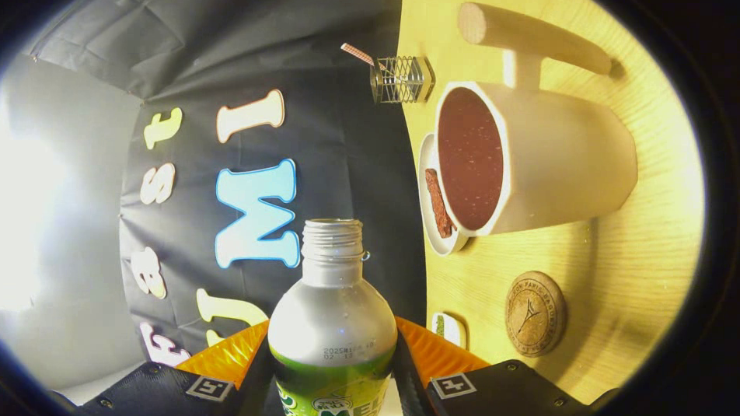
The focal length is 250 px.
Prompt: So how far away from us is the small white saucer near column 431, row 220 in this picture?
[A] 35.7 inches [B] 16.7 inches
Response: B

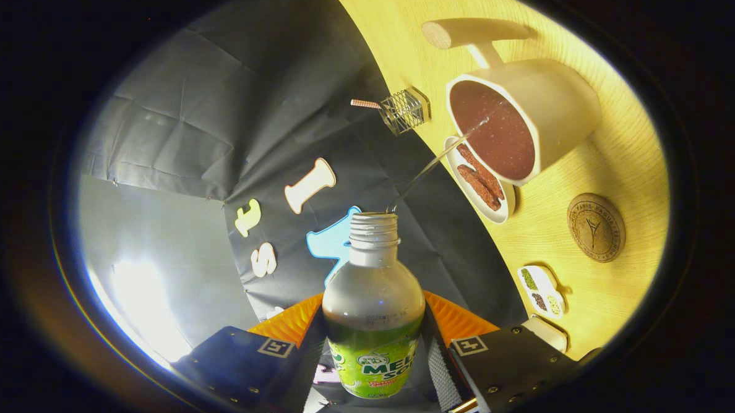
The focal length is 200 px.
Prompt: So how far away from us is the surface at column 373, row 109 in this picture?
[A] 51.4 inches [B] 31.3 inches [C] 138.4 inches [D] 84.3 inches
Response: B

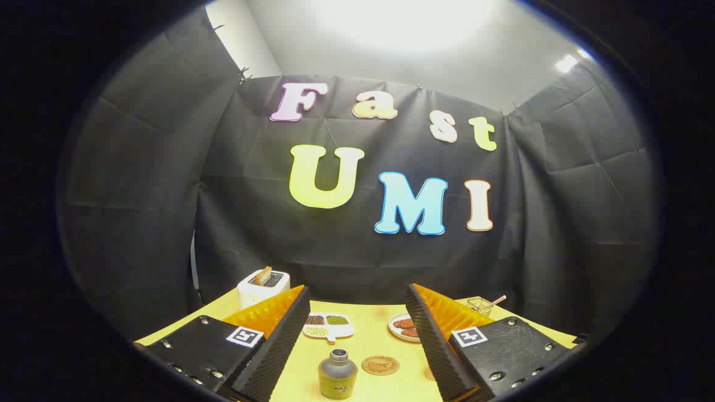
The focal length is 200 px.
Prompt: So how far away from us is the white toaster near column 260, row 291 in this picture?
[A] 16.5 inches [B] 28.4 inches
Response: A

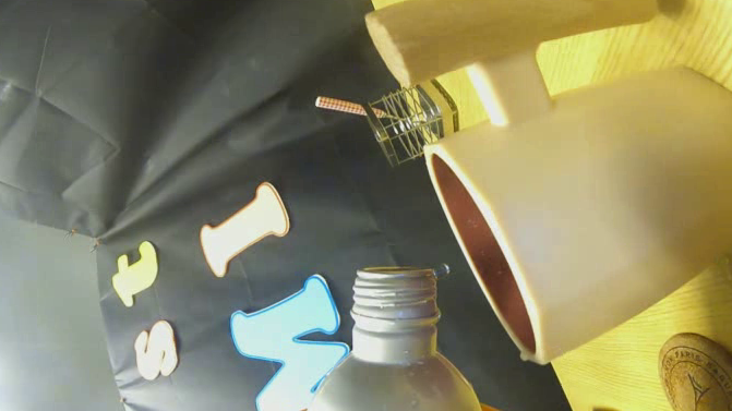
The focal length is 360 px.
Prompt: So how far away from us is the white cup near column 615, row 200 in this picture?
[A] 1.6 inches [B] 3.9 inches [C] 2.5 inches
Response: C

